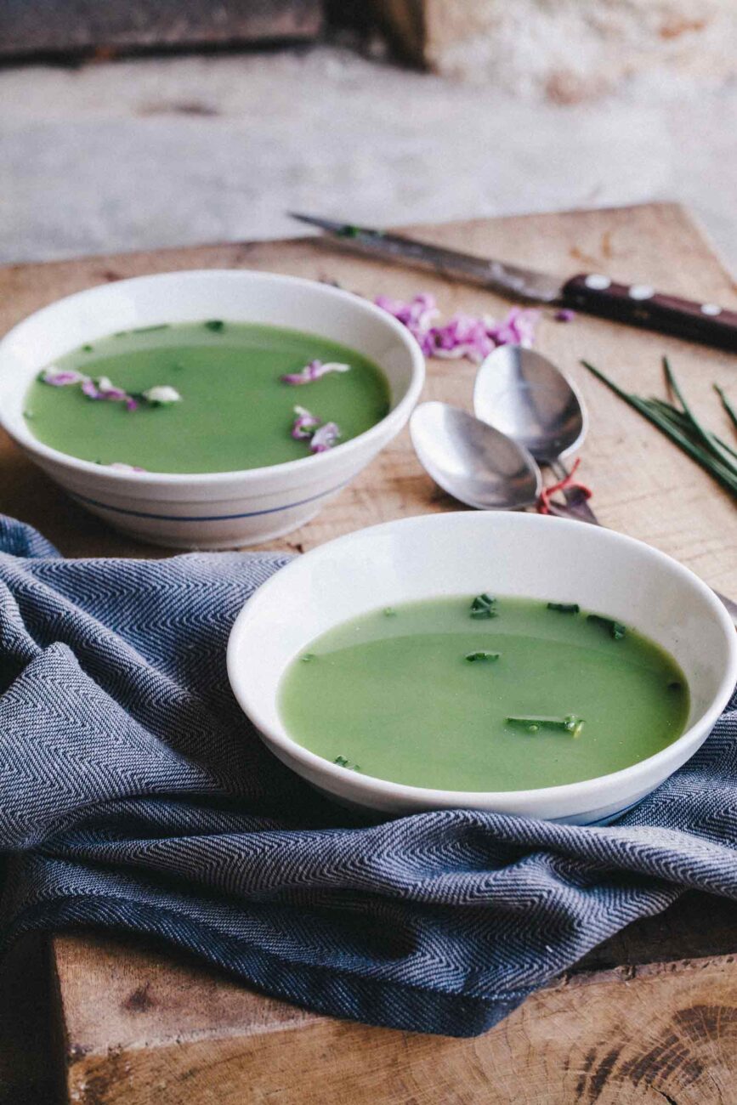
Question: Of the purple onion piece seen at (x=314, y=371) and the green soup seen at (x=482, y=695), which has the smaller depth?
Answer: the green soup

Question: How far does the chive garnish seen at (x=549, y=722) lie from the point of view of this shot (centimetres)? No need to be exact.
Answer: 60 centimetres

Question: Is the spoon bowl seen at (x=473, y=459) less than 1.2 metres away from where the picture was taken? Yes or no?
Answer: yes

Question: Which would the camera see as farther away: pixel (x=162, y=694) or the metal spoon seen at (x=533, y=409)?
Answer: the metal spoon seen at (x=533, y=409)

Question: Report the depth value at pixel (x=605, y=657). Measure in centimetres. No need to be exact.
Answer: 63 centimetres

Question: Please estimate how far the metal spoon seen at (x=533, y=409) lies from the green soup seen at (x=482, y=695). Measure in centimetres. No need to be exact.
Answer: 21 centimetres

